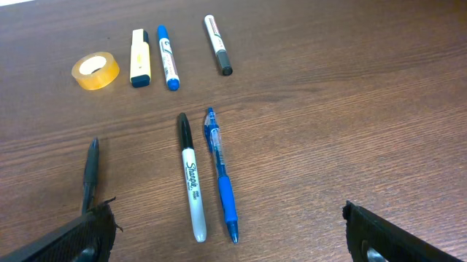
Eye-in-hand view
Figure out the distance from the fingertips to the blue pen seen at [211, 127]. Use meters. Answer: 0.161m
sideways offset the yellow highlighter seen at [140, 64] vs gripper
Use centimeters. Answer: Left 12.2cm
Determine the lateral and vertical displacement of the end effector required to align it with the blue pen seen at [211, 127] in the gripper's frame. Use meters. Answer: Left 0.021m, then down 0.031m
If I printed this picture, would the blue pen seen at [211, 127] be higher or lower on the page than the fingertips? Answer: Higher
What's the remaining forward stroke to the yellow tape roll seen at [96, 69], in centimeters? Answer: 24.1cm
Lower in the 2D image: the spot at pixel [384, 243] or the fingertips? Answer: The spot at pixel [384, 243]
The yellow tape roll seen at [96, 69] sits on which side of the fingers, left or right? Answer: Left
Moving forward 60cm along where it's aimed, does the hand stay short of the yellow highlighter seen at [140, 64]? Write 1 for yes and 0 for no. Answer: 0
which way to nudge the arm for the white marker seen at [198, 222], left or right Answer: Left
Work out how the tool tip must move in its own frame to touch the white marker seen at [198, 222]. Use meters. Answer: Left 0.027m, then down 0.079m, then forward 0.073m
